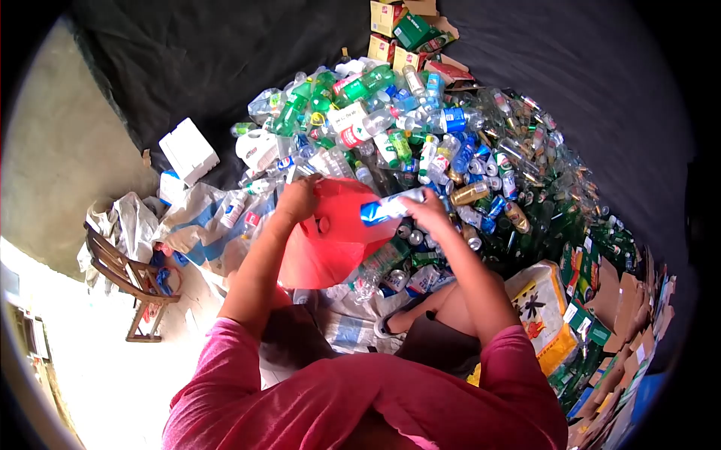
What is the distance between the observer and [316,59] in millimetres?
1257

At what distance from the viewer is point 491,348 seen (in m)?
0.301

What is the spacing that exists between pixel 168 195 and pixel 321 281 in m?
1.045

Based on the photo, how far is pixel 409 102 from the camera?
35.65 inches

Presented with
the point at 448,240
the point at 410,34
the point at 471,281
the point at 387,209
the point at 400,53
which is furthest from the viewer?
the point at 400,53

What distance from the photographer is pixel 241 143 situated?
107.0cm

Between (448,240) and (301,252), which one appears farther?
(301,252)

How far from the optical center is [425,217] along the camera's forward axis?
0.485m

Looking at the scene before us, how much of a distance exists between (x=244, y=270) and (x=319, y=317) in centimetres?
55.7

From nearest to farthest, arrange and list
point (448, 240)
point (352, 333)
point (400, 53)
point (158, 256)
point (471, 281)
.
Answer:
point (471, 281) < point (448, 240) < point (352, 333) < point (158, 256) < point (400, 53)

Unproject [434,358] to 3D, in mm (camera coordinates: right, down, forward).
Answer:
(202, 344, 455)

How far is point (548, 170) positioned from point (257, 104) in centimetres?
169.8

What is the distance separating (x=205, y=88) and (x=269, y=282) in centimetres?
119.2

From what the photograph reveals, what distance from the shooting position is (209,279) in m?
0.819

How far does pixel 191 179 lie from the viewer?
0.980 metres

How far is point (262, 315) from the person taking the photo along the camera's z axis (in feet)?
1.225

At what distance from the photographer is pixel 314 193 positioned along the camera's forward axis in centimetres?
52.0

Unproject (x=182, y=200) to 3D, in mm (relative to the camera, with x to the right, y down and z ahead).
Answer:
(-910, -85, 1008)

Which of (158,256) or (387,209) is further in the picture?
(158,256)

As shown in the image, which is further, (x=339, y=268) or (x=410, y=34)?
(x=410, y=34)

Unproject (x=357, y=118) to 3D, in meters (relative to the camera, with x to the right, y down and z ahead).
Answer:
(0.026, -0.399, 0.885)

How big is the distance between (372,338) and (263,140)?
1.017 m

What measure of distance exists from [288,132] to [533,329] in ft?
4.856
